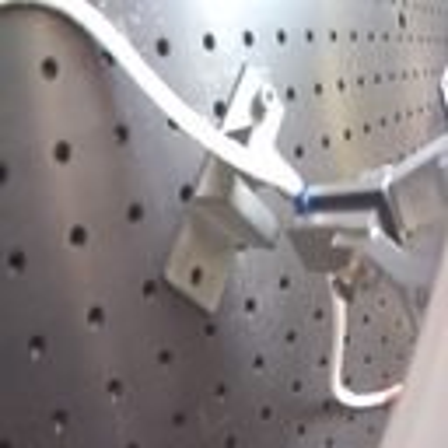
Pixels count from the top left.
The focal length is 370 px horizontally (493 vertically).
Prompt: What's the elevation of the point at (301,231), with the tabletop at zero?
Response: 5.1 cm

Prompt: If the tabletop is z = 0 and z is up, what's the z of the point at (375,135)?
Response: 0.0 cm

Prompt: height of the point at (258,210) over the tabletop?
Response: 2.8 cm

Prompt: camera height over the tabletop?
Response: 13.7 cm

